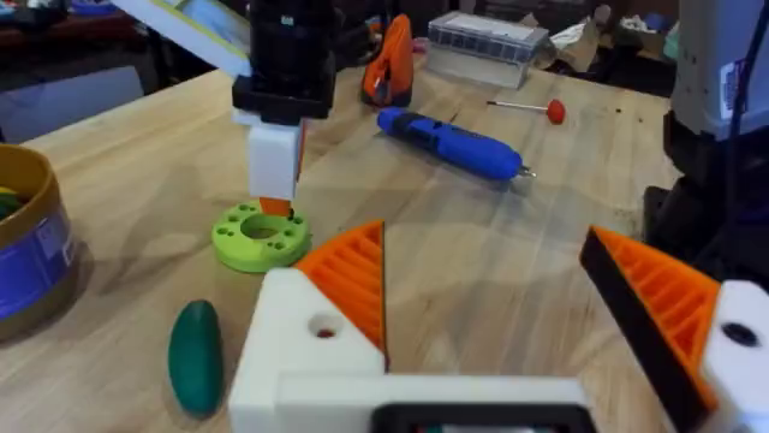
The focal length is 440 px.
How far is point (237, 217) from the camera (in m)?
0.420
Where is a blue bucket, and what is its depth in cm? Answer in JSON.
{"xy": [29, 260], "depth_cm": 29.5}
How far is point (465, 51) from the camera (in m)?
0.805
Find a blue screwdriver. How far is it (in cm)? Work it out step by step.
Pixel: (451, 142)
Opposite edges: (378, 116), (533, 175)
Apparent size = sqrt((533 - 378)^2 + (175 - 116)^2) = 166 px
Physical size ≈ 22.0 cm
Depth = focal length * physical size / apparent size = 440 * 22.0 / 166 = 58.3 cm
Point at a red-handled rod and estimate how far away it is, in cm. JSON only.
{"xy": [528, 108], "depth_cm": 73.4}
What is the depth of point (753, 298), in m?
0.146
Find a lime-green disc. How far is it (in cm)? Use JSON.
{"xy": [260, 236], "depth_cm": 42.5}
